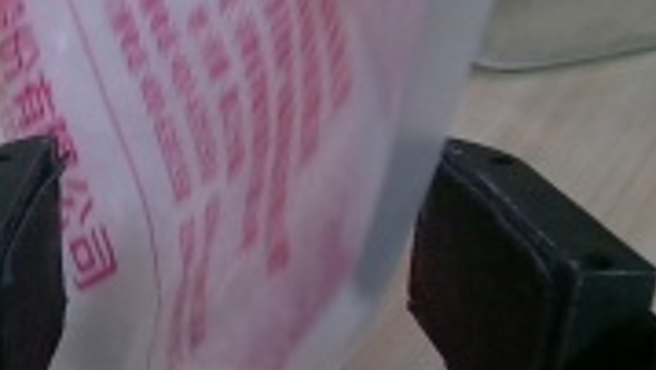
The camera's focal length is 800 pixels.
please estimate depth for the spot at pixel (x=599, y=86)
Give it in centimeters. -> It's about 19.5 cm away.
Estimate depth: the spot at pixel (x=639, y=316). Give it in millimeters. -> Around 79 mm.
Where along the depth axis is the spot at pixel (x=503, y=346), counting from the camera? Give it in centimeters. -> About 8.5 cm.
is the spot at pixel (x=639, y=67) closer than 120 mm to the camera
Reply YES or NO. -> NO
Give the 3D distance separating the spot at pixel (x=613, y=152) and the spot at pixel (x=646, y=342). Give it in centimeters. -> ~11.4 cm
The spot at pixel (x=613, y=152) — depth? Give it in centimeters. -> About 18.7 cm.
